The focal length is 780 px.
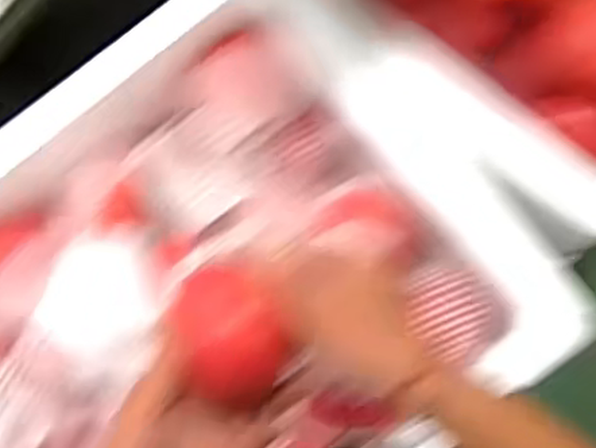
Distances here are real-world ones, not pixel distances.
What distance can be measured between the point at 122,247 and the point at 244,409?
212mm

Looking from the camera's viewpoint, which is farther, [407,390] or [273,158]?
[273,158]

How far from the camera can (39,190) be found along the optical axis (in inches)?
22.58

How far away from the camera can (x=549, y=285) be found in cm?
50.9

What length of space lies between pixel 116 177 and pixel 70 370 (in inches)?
5.96

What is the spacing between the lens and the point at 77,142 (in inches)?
22.20

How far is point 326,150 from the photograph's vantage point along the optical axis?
617mm

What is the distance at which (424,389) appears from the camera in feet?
1.214

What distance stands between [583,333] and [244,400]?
23.0 centimetres

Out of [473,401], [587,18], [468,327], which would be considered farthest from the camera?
[587,18]

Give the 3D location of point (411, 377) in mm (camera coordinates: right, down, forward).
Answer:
(54, 73, 372)

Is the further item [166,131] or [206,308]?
[166,131]

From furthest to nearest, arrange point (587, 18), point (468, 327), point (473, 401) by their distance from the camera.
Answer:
point (587, 18), point (468, 327), point (473, 401)

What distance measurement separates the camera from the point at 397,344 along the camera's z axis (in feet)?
1.233

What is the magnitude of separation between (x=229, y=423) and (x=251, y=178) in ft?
0.761

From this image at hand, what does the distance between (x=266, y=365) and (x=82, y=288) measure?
23.2cm

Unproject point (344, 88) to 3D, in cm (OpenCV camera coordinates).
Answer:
(3.5, -10.1, 59.0)

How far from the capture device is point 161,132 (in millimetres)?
580

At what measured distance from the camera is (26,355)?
1.889 ft

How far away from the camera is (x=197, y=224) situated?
600 mm

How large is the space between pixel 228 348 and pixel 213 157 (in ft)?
0.749

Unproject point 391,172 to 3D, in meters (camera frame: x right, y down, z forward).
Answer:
(0.069, -0.038, 0.578)
